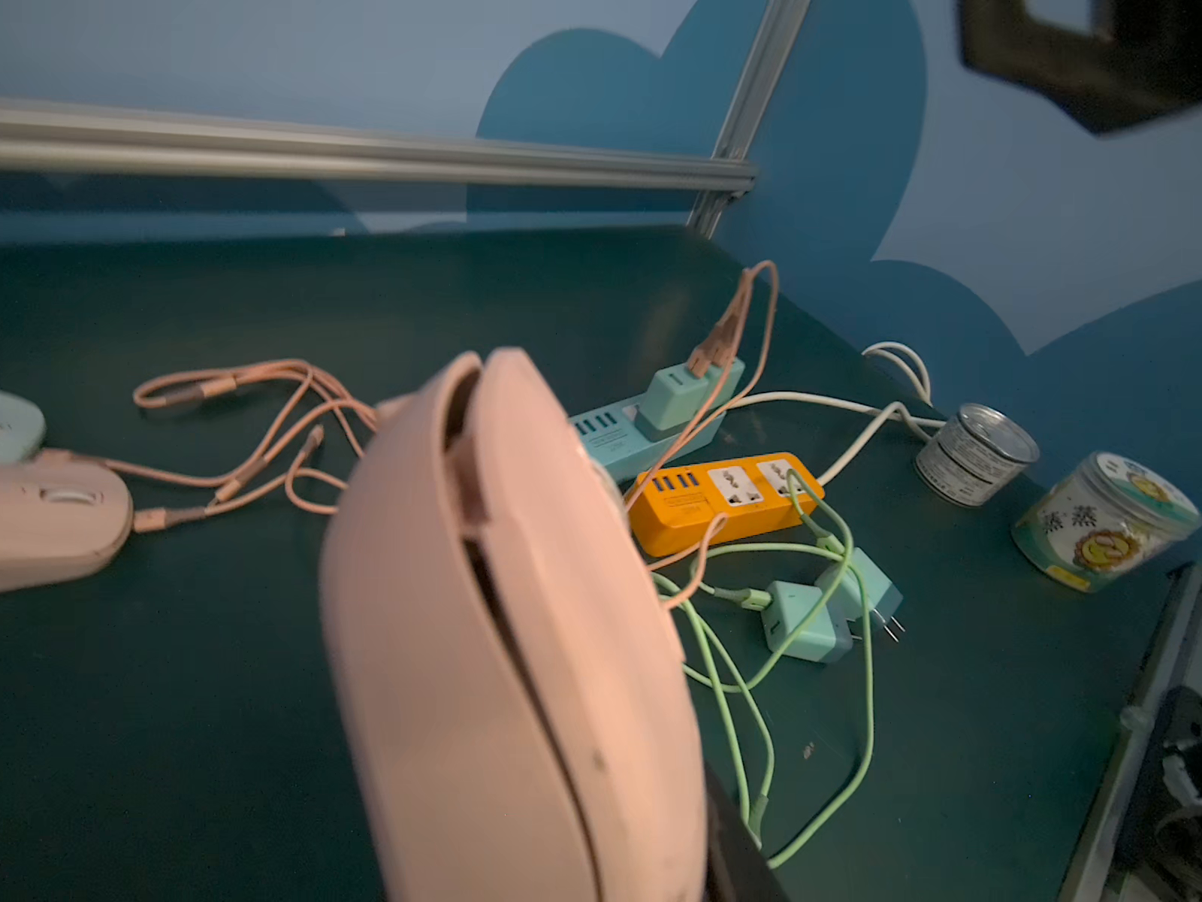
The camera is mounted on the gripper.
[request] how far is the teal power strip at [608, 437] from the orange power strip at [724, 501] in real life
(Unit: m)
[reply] 0.090 m.
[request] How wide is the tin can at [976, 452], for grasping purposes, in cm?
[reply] 9.1 cm.
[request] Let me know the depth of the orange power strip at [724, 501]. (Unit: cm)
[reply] 34.6 cm.
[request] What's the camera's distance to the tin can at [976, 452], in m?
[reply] 0.445 m.
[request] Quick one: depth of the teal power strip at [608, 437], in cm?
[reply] 35.6 cm.
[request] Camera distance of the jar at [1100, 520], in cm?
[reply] 40.2 cm.
